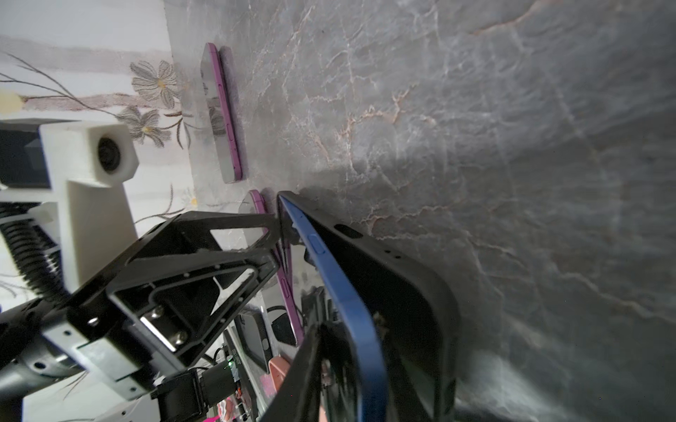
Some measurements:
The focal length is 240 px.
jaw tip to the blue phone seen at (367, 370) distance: 34 millimeters
